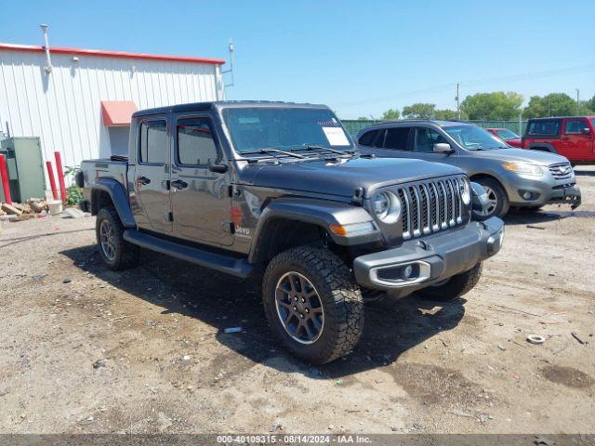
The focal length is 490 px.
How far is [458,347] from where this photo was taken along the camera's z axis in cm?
388

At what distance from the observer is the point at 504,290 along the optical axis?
512 cm

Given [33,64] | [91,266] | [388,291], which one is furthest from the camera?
[33,64]

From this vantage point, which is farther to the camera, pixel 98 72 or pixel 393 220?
pixel 98 72

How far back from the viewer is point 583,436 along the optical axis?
109 inches

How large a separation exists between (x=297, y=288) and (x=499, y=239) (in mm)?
1740

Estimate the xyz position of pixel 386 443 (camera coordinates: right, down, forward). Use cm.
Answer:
(50, 124, 275)

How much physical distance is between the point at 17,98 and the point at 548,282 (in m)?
14.5

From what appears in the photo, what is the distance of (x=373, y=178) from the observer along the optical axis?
138 inches

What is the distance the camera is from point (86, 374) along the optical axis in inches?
144

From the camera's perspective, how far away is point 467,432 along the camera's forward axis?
2.83m

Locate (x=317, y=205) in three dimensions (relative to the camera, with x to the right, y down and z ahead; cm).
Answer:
(14, -12, 348)

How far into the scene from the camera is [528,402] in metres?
3.11

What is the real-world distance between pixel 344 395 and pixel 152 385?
1.37m

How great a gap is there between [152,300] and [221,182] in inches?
67.5

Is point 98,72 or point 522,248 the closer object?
point 522,248

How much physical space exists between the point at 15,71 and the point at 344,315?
14.3m

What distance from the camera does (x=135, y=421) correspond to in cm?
305

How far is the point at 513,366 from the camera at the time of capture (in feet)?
11.7

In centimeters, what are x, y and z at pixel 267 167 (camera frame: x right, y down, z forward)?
(-25, -46, 406)

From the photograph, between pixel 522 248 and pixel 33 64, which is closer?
pixel 522 248

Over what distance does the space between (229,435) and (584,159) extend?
15.4m

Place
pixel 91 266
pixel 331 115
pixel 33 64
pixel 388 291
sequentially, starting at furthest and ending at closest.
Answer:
pixel 33 64, pixel 91 266, pixel 331 115, pixel 388 291
